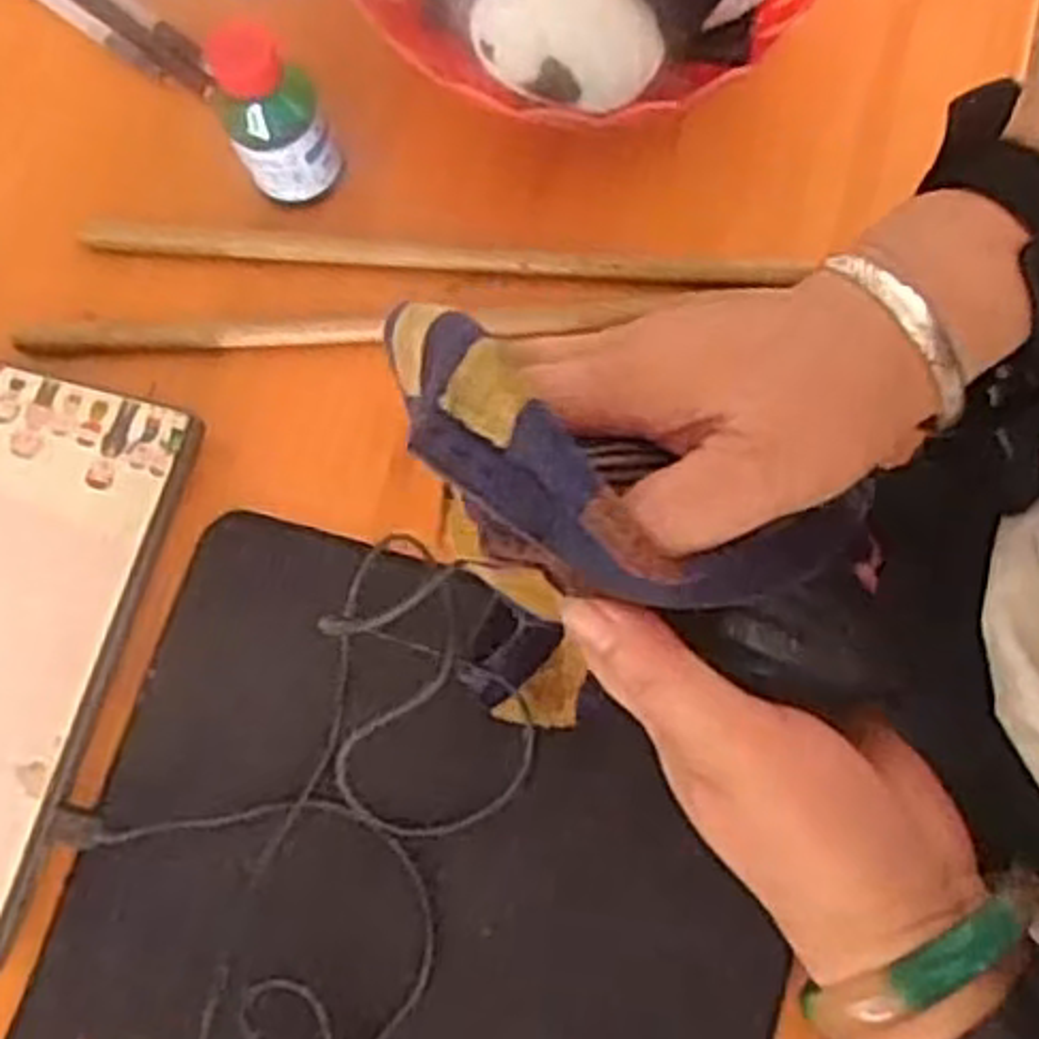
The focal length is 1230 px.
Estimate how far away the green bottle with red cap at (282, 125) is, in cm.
55.3
